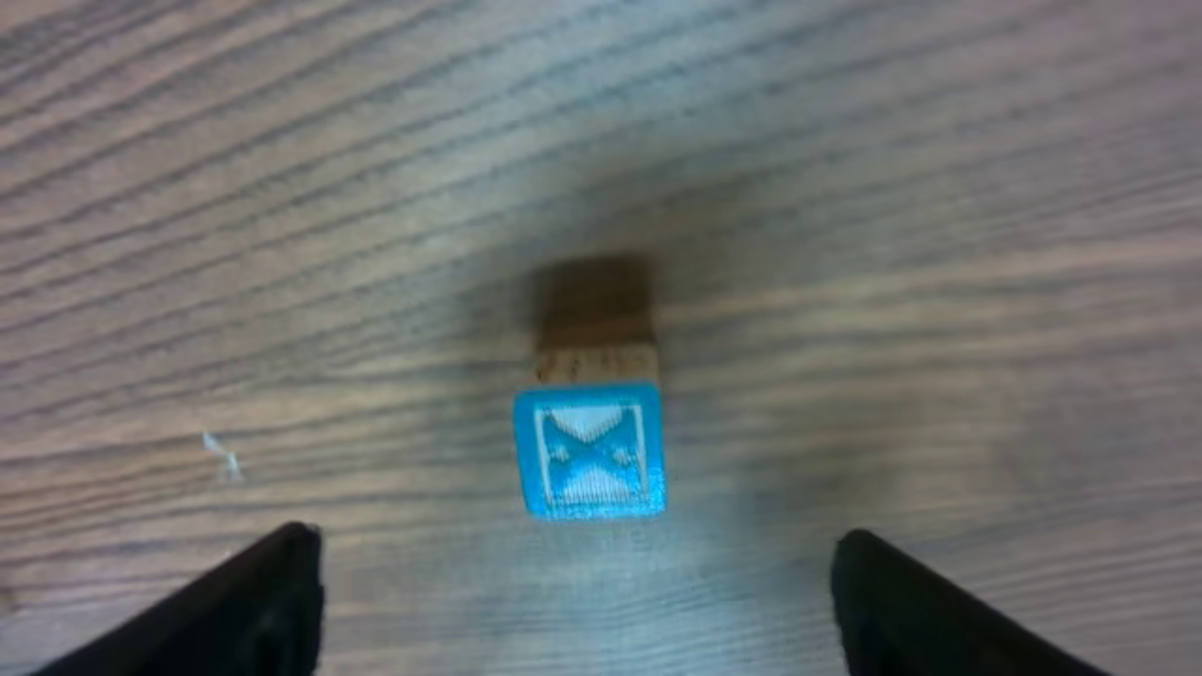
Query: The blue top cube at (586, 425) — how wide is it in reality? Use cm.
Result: Around 3.0 cm
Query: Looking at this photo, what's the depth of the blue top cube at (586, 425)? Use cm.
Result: Around 12.6 cm
